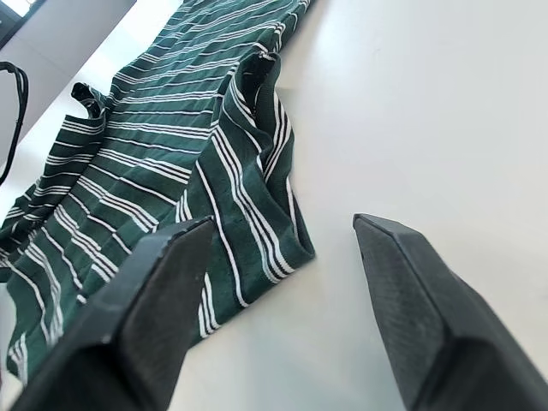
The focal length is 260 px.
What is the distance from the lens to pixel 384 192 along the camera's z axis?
110 mm

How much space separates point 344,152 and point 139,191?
0.16 m

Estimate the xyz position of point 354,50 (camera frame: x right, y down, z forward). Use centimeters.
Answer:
(4.8, -10.1, 15.7)

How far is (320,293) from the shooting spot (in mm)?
106

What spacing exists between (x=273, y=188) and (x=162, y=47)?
0.34m

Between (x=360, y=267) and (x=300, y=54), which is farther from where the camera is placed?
(x=300, y=54)

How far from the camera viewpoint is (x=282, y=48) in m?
0.19

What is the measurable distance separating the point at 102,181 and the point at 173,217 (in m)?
0.14

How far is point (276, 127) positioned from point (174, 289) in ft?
0.36

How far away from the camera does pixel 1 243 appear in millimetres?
286

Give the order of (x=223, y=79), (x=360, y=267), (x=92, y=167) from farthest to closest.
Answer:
1. (x=92, y=167)
2. (x=223, y=79)
3. (x=360, y=267)

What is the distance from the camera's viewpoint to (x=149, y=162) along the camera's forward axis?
21.5cm

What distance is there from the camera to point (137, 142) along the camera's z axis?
10.01 inches

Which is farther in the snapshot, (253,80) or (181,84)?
(181,84)

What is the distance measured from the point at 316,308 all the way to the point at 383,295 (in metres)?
0.03

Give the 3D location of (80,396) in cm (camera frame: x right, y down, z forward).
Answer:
(-3.4, 3.1, 4.4)

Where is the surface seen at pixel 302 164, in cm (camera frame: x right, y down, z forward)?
(1.5, -2.9, 14.0)

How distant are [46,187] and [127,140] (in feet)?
0.37

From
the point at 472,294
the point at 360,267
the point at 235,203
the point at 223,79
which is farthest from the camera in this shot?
the point at 223,79

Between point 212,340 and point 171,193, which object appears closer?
point 212,340

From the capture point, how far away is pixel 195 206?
0.15m

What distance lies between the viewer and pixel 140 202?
19.8 centimetres

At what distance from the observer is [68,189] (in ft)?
0.98
